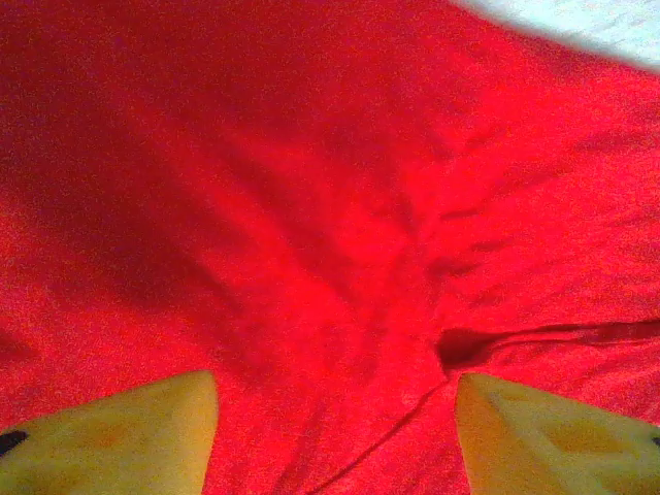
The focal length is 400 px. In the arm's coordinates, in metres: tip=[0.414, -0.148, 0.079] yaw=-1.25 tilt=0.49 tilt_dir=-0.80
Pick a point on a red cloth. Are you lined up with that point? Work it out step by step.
Red cloth: pixel (340, 206)
Spot straight below the gripper: (264, 303)
Error right in the picture: about 0.030 m
Error up in the picture: about 0.032 m
Picture right, in the arm's axes = (cos(yaw), sin(yaw)) = (cos(-1.25), sin(-1.25)) = (0.315, -0.949)
Picture up, in the arm's axes = (-sin(yaw), cos(yaw)) = (0.949, 0.315)
Move = error right * picture right + error up * picture up = 0.030 * (0.315, -0.949) + 0.032 * (0.949, 0.315) = (0.040, -0.018) m
Goal = tip + move = (0.414, -0.148) + (0.040, -0.018) = (0.454, -0.166) m
Distance to move = sqrt(0.040^2 + (-0.018)^2) = 0.044 m
Lined up (within 0.02 m)? 0.044 >= 0.02, so no
